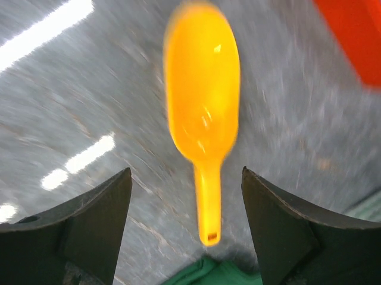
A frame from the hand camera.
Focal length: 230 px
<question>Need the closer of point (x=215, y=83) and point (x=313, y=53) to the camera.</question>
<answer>Of point (x=215, y=83) and point (x=313, y=53), the one in front from the camera's view is point (x=215, y=83).</answer>
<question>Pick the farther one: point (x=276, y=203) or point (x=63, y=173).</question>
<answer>Between point (x=276, y=203) and point (x=63, y=173), the greater distance from the camera belongs to point (x=63, y=173).</answer>
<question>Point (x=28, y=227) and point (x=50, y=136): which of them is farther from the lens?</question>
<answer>Depth comparison of point (x=28, y=227) and point (x=50, y=136): the farther is point (x=50, y=136).</answer>
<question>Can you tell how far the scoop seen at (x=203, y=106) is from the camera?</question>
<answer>From the viewpoint of this photo, the scoop seen at (x=203, y=106) is 198 millimeters away.</answer>
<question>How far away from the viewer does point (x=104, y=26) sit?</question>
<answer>As far as I can tell, point (x=104, y=26) is 197 millimeters from the camera.</answer>
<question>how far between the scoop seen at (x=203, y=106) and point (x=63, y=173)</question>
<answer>The distance of the scoop seen at (x=203, y=106) from point (x=63, y=173) is about 149 millimeters.</answer>
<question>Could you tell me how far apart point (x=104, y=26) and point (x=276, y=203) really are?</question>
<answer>The segment joining point (x=104, y=26) and point (x=276, y=203) has a length of 194 millimeters.</answer>
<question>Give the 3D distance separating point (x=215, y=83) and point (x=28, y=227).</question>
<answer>Measured point to point, point (x=215, y=83) and point (x=28, y=227) are 161 millimeters apart.</answer>
